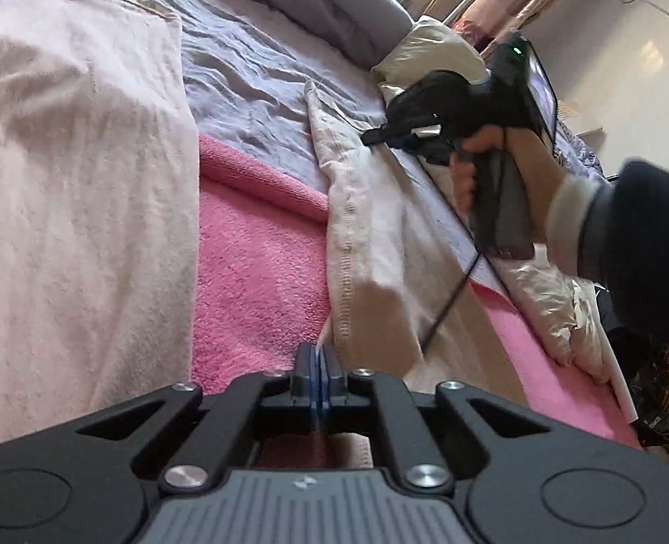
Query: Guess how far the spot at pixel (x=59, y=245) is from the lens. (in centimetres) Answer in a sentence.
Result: Along the camera's viewing axis, the spot at pixel (x=59, y=245) is 9.6 centimetres out.
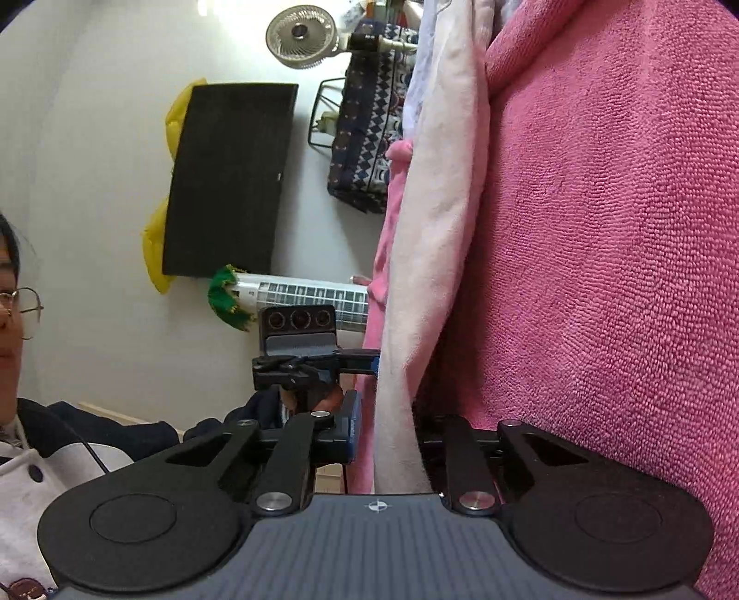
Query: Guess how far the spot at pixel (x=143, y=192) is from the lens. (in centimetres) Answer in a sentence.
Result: Along the camera's viewing axis, the spot at pixel (x=143, y=192) is 126.6 centimetres out.
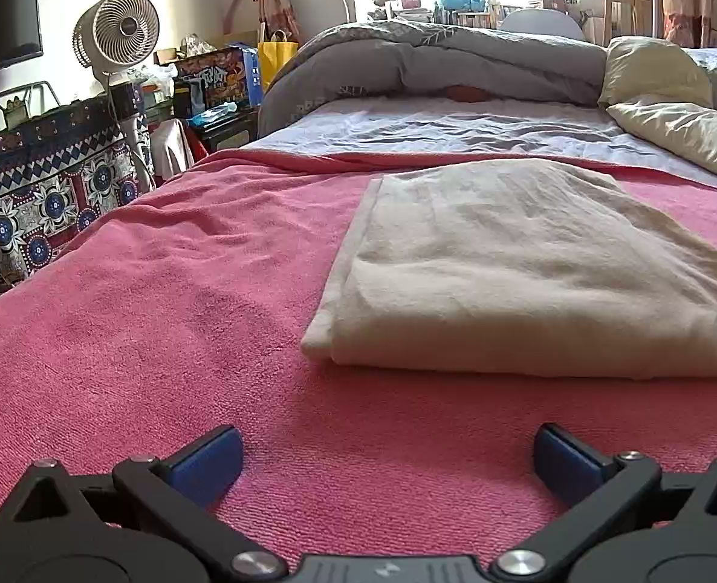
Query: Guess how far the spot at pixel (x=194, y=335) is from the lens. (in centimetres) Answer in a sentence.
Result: Along the camera's viewing axis, the spot at pixel (x=194, y=335) is 20.2 centimetres out.
